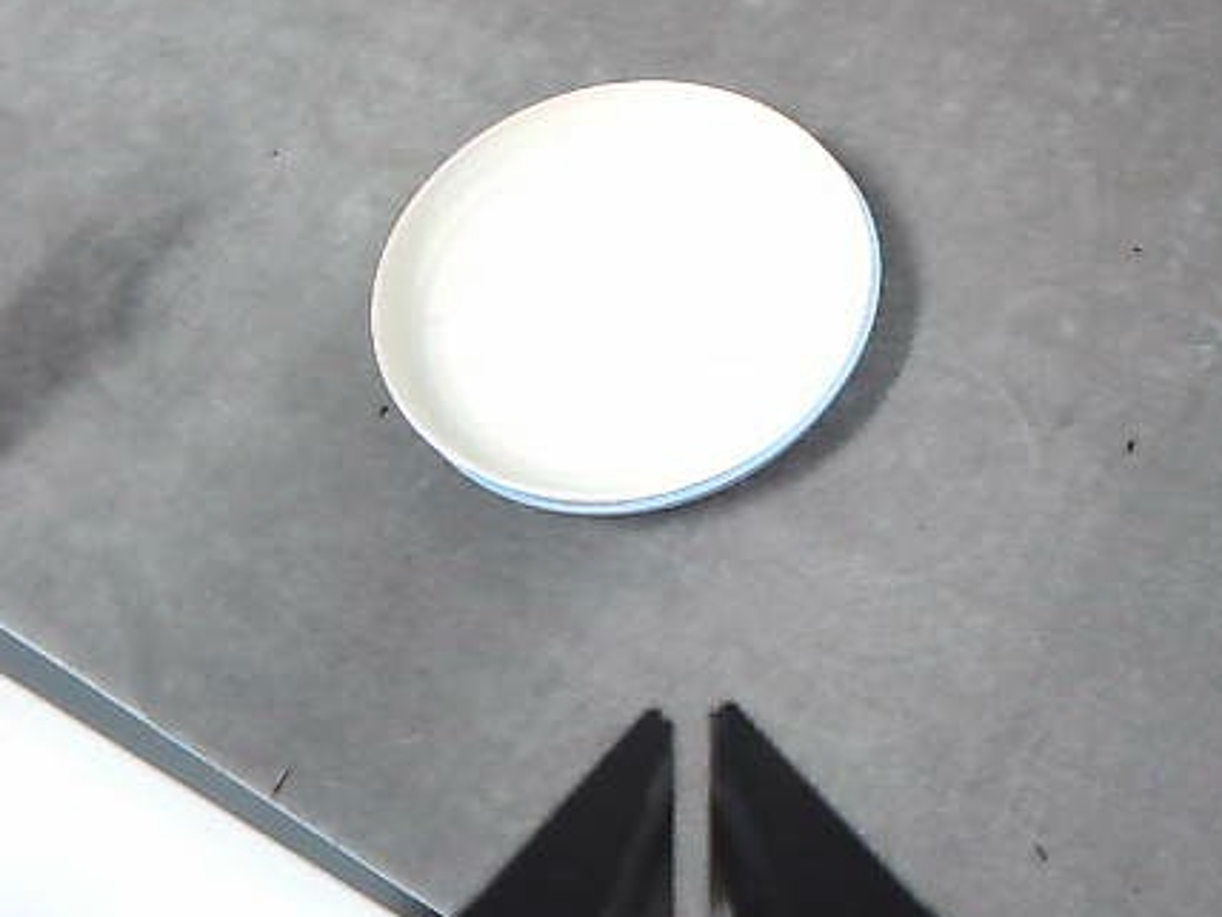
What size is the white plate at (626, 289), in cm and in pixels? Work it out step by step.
Real size ≈ 19.7 cm
Edges: (456, 464), (795, 124)
Apparent size = √((795 − 456)² + (464 − 124)²) = 480 px
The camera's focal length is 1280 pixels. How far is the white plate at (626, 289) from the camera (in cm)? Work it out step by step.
Distance from the camera = focal length × real size / apparent size = 1280 × 19.7 / 480 = 52.5 cm
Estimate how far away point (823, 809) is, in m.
0.100
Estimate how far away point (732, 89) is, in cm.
59.2
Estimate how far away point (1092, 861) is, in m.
0.395
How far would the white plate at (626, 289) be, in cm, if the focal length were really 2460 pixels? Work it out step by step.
Distance from the camera = focal length × real size / apparent size = 2460 × 19.7 / 480 = 101.0 cm
